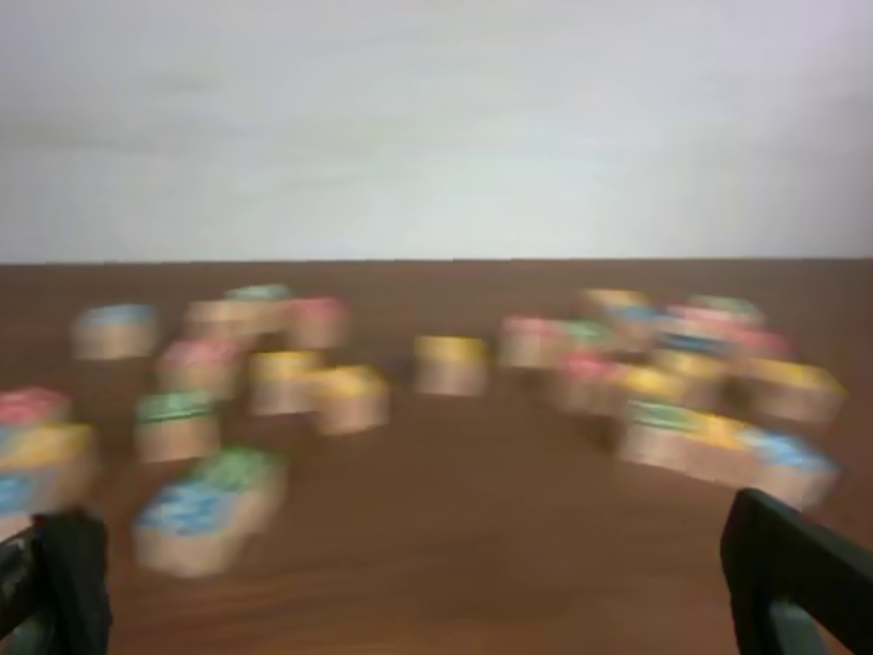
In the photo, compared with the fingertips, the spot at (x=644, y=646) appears lower.
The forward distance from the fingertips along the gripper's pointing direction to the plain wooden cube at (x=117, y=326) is 32.3 centimetres.
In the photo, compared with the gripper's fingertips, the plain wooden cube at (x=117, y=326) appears higher.
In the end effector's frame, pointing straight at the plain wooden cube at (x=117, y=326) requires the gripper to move down.
